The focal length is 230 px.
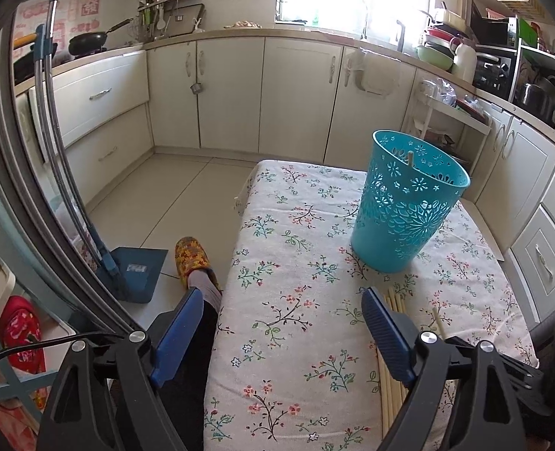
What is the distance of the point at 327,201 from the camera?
0.389 m

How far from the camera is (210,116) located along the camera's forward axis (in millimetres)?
1147

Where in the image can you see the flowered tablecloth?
(301,322)

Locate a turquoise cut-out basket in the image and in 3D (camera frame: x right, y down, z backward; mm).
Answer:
(406,206), at (132, -20, -209)

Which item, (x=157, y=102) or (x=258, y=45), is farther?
(x=157, y=102)

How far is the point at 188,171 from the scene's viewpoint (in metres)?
1.227

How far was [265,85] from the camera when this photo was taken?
0.990 meters

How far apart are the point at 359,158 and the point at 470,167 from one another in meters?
0.617

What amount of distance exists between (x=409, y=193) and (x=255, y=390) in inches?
9.35

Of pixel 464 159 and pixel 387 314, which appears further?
pixel 464 159

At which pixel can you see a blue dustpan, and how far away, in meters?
(137, 269), 0.706 meters

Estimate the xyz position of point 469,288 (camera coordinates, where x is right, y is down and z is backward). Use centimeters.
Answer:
(30.8, 10.0, -26.3)

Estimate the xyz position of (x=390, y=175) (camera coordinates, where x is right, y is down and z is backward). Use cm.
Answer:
(11.4, -5.1, -20.9)

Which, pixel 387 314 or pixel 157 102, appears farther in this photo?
pixel 157 102

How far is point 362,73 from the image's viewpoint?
785mm

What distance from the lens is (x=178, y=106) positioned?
1120mm

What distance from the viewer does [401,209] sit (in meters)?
0.215

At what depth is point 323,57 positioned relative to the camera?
2.771 ft

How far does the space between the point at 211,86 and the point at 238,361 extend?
1.242 m

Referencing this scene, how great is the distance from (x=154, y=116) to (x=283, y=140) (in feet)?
2.751
